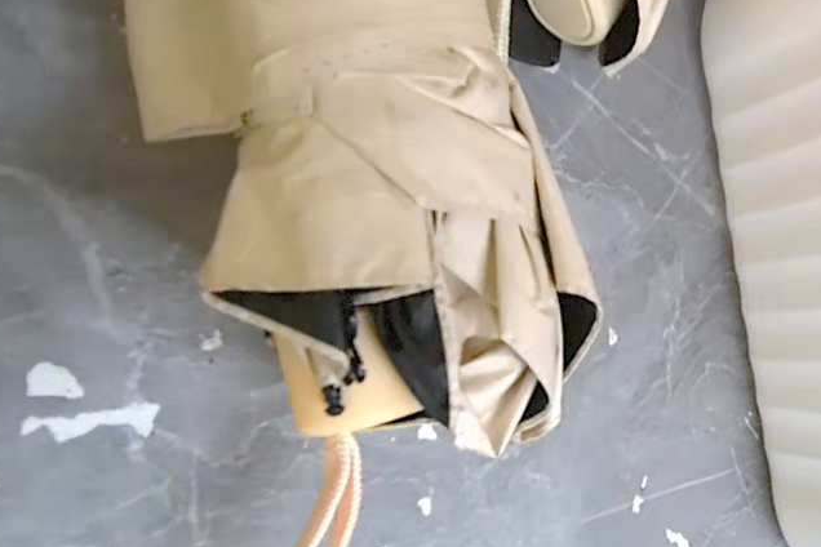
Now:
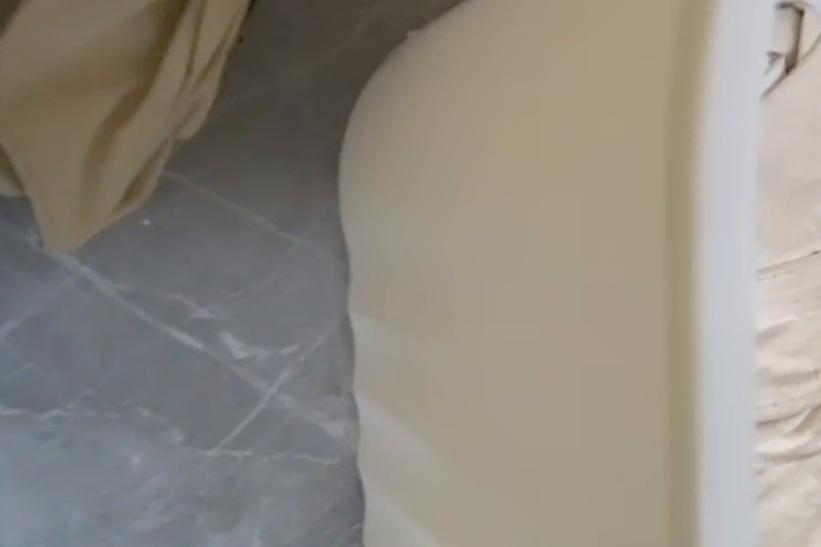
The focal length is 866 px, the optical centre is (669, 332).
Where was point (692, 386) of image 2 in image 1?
out of view
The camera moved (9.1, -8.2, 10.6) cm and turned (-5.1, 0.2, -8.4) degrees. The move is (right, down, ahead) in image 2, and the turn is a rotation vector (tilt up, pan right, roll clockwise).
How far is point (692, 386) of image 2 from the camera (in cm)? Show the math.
In image 1: out of view, so can't triangulate
Estimated depth ≈ 7.5 cm
